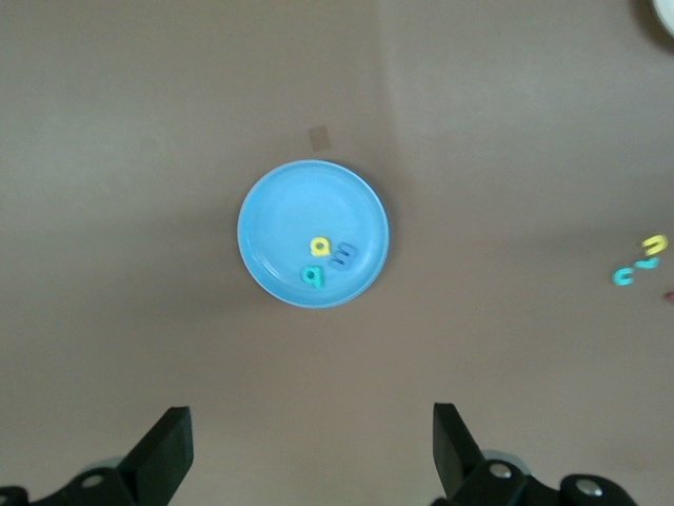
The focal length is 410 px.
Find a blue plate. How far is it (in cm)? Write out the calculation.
Position in the image: (312, 232)
Opposite edges: (238, 234), (388, 234)
Size in pixels = 388 - 238 = 150 px
True size ~ 19.7 cm
Depth = focal length * true size / size in pixels = 410 * 19.7 / 150 = 53.8 cm
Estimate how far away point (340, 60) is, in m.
0.503
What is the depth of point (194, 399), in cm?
63.7
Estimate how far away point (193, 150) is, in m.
0.536
